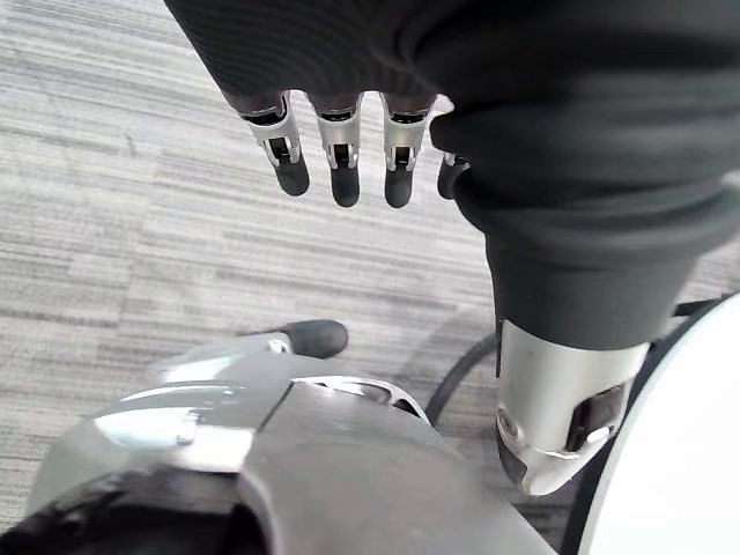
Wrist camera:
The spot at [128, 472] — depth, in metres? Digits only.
0.127
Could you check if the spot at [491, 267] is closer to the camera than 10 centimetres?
Yep.
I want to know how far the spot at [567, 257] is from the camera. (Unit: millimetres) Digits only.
61
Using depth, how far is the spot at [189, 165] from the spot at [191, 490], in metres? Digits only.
0.588
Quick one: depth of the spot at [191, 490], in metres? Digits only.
0.122
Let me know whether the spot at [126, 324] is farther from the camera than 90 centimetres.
Nope.
